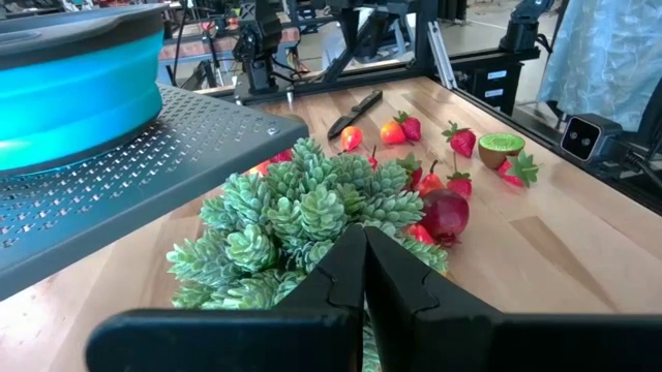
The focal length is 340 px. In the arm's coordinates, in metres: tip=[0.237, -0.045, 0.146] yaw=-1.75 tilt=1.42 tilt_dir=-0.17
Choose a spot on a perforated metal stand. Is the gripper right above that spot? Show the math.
Perforated metal stand: at (72, 207)
Where the gripper would land: below the picture
Error right in the picture ≈ -0.160 m
Error up in the picture ≈ 0.073 m
Picture right, in the arm's axes = (cos(yaw), sin(yaw)) = (cos(-1.75), sin(-1.75)) = (-0.178, -0.984)
Picture up, in the arm's axes = (-sin(yaw), cos(yaw)) = (0.984, -0.178)
Move = error right × picture right + error up × picture up = -0.160 × (-0.178, -0.984) + 0.073 × (0.984, -0.178) = (0.100, 0.144) m
Goal = tip + move = (0.237, -0.045) + (0.100, 0.144) = (0.337, 0.099) m
Length of the move = √(0.100² + 0.144²) = 0.175 m
Lined up (within 0.02 m)? 0.175 ≥ 0.02, so no
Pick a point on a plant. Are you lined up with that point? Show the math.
Plant: at (281, 213)
Where the gripper would land: below the picture
Error right in the picture ≈ -0.037 m
Error up in the picture ≈ 0.054 m
Picture right, in the arm's axes = (cos(yaw), sin(yaw)) = (cos(-1.75), sin(-1.75)) = (-0.178, -0.984)
Picture up, in the arm's axes = (-sin(yaw), cos(yaw)) = (0.984, -0.178)
Move = error right × picture right + error up × picture up = -0.037 × (-0.178, -0.984) + 0.054 × (0.984, -0.178) = (0.060, 0.027) m
Goal = tip + move = (0.237, -0.045) + (0.060, 0.027) = (0.297, -0.018) m
Length of the move = √(0.060² + 0.027²) = 0.066 m
Lined up (within 0.02 m)? 0.066 ≥ 0.02, so no
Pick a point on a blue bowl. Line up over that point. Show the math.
Blue bowl: at (81, 97)
Where the gripper would land: below the picture
Error right in the picture ≈ -0.159 m
Error up in the picture ≈ 0.115 m
Picture right, in the arm's axes = (cos(yaw), sin(yaw)) = (cos(-1.75), sin(-1.75)) = (-0.178, -0.984)
Picture up, in the arm's axes = (-sin(yaw), cos(yaw)) = (0.984, -0.178)
Move = error right × picture right + error up × picture up = -0.159 × (-0.178, -0.984) + 0.115 × (0.984, -0.178) = (0.141, 0.136) m
Goal = tip + move = (0.237, -0.045) + (0.141, 0.136) = (0.378, 0.091) m
Length of the move = √(0.141² + 0.136²) = 0.196 m
Lined up already (within 0.02 m)? 0.196 ≥ 0.02, so no
